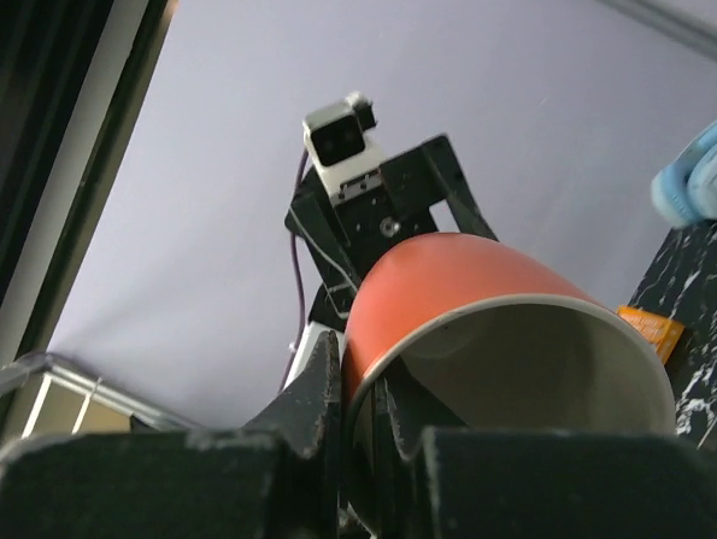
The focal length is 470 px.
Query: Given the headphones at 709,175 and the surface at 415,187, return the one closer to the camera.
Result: surface at 415,187
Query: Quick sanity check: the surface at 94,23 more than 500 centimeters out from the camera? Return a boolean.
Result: False
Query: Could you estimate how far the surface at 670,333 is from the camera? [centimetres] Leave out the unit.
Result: 63.7
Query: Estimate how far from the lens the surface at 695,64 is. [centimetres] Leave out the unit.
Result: 79.1
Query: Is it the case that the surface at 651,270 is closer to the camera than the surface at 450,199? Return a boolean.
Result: False
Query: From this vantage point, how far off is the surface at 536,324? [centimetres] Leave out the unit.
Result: 16.1
